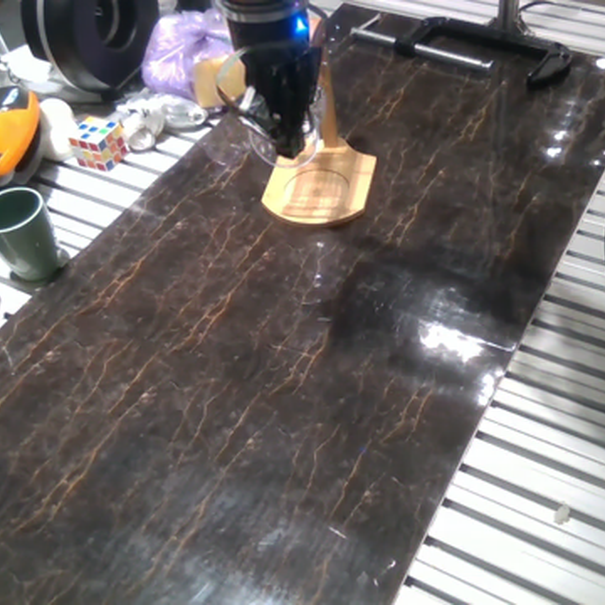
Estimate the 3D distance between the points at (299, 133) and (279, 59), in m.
0.116
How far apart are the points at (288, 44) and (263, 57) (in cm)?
2.7
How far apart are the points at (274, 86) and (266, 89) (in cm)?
1.3
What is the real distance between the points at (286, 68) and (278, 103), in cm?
3.5
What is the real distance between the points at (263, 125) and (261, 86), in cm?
3.9
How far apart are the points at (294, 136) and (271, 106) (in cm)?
5.8
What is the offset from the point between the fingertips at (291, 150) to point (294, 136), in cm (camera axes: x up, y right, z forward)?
1.3, 0.5, -1.0
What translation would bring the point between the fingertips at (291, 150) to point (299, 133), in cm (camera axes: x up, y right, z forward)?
1.4, 1.1, -1.8
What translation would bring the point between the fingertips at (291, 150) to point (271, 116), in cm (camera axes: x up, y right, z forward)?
2.6, -1.5, -4.3
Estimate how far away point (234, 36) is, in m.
0.717
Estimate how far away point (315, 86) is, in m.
0.813
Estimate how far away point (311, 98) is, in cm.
81.6
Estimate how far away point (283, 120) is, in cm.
78.6
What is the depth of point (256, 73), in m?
0.729
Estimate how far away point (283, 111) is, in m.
0.776
